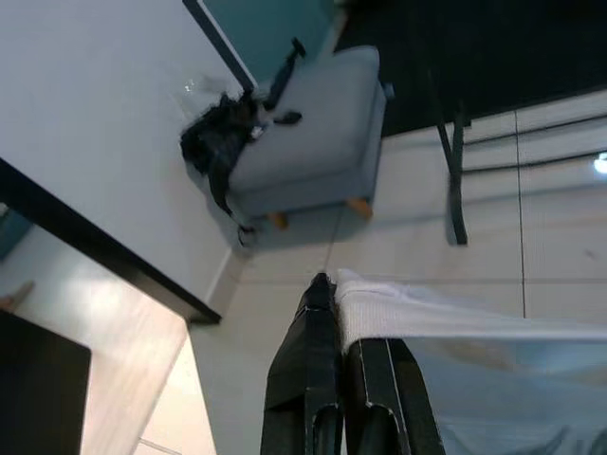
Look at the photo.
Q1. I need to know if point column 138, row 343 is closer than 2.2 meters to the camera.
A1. yep

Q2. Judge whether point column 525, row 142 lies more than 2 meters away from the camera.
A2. nope

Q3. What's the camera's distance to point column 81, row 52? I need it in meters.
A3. 0.887 meters

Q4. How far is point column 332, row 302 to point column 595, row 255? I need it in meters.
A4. 0.939 meters

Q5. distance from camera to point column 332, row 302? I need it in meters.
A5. 0.083 meters

